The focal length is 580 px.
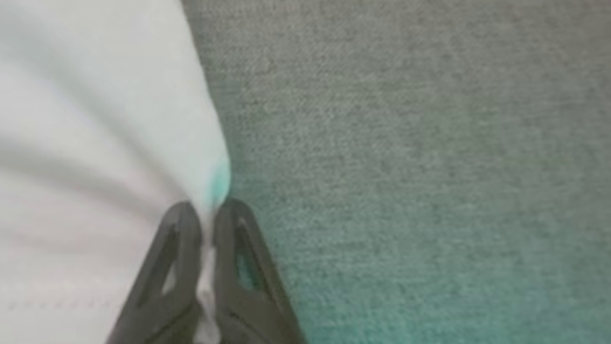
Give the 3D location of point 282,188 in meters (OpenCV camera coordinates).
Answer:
(-0.004, 0.003, 0.104)

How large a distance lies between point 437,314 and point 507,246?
0.018m

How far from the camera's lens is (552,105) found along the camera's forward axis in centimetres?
12.2

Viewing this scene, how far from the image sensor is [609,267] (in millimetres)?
104

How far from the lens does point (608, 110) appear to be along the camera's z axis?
12.3 centimetres

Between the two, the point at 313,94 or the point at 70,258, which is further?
the point at 313,94

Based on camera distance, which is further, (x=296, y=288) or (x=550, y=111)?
(x=550, y=111)

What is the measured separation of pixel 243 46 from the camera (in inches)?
4.72

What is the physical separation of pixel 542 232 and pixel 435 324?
2.6 centimetres

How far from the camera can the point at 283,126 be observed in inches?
4.37

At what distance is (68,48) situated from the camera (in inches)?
4.12

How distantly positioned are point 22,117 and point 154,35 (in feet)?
0.099

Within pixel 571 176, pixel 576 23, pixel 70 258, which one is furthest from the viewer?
pixel 576 23

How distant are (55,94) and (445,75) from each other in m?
0.077

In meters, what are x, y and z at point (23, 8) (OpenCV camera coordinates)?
(-0.055, -0.033, 0.107)

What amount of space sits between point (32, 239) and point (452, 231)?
0.237ft

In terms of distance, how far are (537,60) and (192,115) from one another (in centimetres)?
7.3

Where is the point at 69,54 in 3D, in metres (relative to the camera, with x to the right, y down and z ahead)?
(-0.045, -0.023, 0.104)

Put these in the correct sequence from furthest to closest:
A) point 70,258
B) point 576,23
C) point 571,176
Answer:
point 576,23 → point 571,176 → point 70,258

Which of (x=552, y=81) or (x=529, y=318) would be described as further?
(x=552, y=81)

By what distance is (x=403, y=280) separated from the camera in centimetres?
9.9

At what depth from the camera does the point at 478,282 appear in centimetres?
10.0

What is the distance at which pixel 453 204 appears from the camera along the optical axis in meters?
0.107
